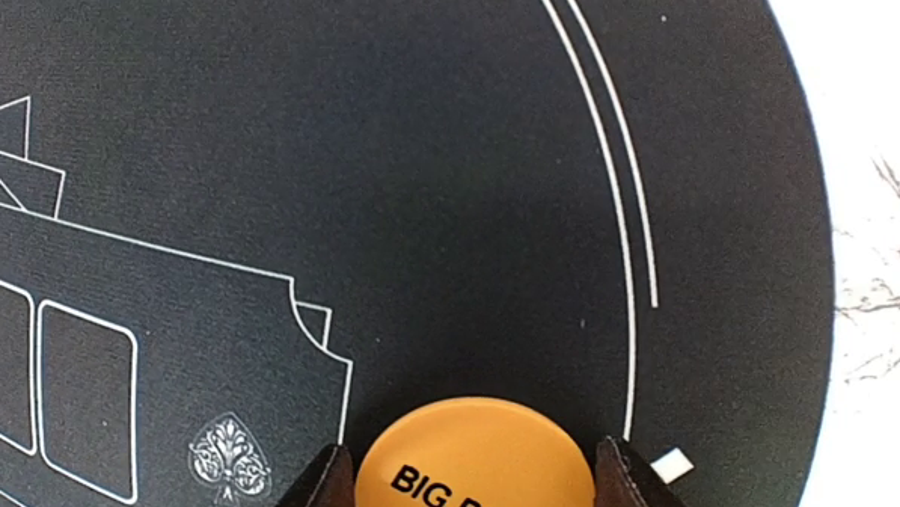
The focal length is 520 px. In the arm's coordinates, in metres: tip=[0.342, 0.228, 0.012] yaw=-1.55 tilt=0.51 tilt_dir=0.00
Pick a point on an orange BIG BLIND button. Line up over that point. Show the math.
Orange BIG BLIND button: at (474, 486)
Where the gripper would land: (475, 471)
Error right in the image ≈ -0.001 m
Error up in the image ≈ -0.003 m
Image right, in the arm's axes = (cos(yaw), sin(yaw)) = (cos(-1.55), sin(-1.55)) = (0.021, -1.000)
Image up, in the arm's axes = (-sin(yaw), cos(yaw)) = (1.000, 0.021)
Move = error right × image right + error up × image up = -0.001 × (0.021, -1.000) + (-0.003) × (1.000, 0.021) = (-0.003, 0.001) m
New position = tip + move = (0.342, 0.228) + (-0.003, 0.001) = (0.339, 0.229) m
Distance to move = √((-0.003)² + 0.001²) = 0.003 m
Lined up already (within 0.02 m)? 0.003 < 0.02, so yes
